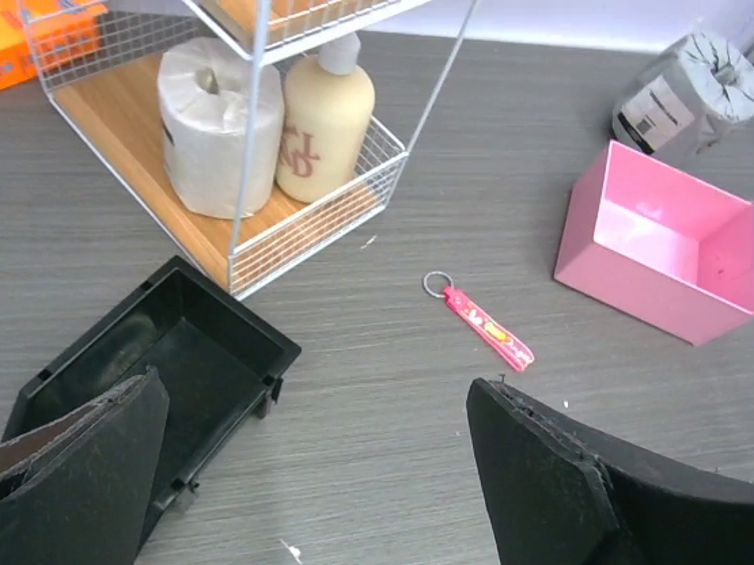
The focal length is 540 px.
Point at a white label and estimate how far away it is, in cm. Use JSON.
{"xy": [655, 112], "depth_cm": 59.4}
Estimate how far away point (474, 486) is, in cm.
43.5
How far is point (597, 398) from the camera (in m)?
0.493
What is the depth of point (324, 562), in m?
0.389
